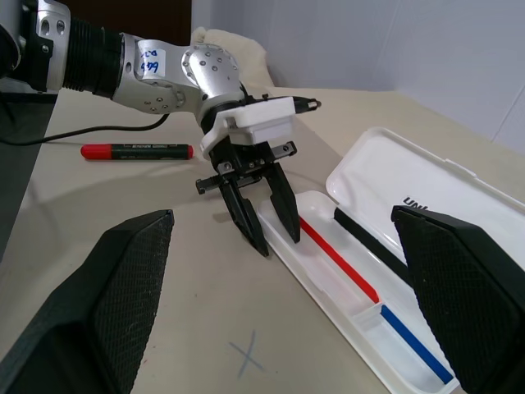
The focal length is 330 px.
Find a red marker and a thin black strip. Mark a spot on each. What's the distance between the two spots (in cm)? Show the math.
Red marker: at (99, 151), depth ≈ 36.5 cm
Thin black strip: at (398, 267), depth ≈ 27.7 cm
Gap across the image ≈ 32.1 cm
Depth gap = 36.5 − 27.7 = 8.8 cm
Total distance = √(gap across the image² + depth gap²) = √(32.1² + 8.8²) = 33.3 cm
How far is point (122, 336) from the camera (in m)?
0.066
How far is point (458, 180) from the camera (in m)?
0.279
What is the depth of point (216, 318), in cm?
22.5
